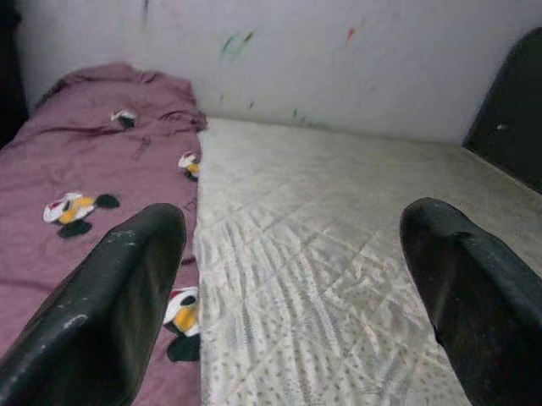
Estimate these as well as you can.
the depth at the pink blanket at column 77, row 169?
approximately 74.3 cm
Can you estimate how far the pink blanket at column 77, row 169 is from pixel column 490, row 224?
approximately 106.9 cm
Pixel column 490, row 224 is how far from the camera?
approximately 96.1 cm
I need to know if pixel column 132, row 210 is closer than 40 cm to the camera.
no
Compute the depth of pixel column 322, row 315 in camera coordinates.
approximately 56.5 cm
Which has the larger depth value, pixel column 175, row 320 or pixel column 30, row 74?
pixel column 30, row 74
Note to self: check how much farther pixel column 199, row 94 is from the camera than pixel column 151, row 244.
approximately 115.0 cm
Please determine how far apart pixel column 322, row 315 and pixel column 151, row 244 are.
approximately 53.0 cm
